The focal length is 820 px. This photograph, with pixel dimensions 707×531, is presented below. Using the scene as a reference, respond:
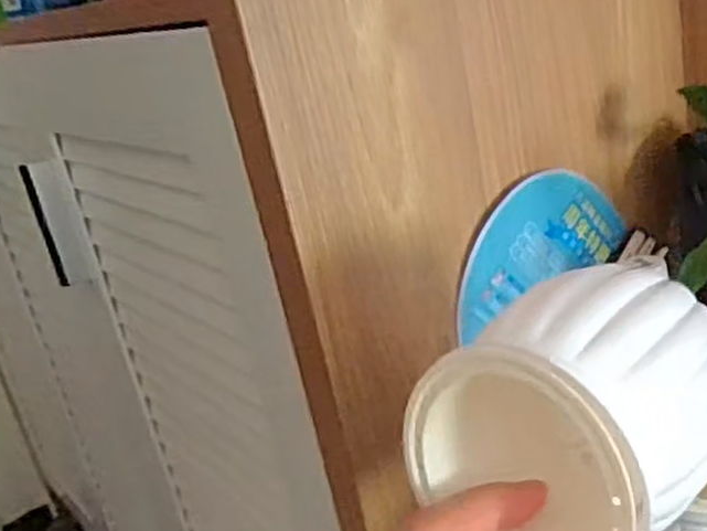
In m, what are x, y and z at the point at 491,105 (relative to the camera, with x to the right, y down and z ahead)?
(0.084, -0.096, 0.484)

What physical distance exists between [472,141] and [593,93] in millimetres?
111

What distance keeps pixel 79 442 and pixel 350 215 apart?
3.262 feet

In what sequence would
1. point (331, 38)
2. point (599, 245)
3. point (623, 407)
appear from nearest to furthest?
point (623, 407)
point (331, 38)
point (599, 245)

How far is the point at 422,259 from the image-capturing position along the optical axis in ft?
1.552

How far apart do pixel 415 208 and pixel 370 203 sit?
29mm

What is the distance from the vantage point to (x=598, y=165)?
53.8 cm

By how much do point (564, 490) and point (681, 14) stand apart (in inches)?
15.40

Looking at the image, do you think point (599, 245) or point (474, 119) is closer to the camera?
point (474, 119)

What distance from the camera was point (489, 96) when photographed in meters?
0.483

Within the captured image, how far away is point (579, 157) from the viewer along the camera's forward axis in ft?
1.731

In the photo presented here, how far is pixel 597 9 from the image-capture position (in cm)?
52.0

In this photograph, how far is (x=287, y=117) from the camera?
1.372ft

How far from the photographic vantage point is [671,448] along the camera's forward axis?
285 mm

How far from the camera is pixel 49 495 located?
1.777 m

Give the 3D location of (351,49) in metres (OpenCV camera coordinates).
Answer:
(0.002, -0.111, 0.431)

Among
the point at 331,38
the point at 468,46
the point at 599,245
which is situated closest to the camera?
the point at 331,38

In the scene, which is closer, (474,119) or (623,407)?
(623,407)

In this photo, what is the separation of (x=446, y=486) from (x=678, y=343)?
110 mm

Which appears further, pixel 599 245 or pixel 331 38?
pixel 599 245

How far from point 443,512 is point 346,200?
18.7cm

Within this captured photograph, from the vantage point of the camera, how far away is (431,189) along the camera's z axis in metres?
0.471

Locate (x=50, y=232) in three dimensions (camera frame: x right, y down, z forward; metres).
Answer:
(-0.257, -0.030, 0.824)
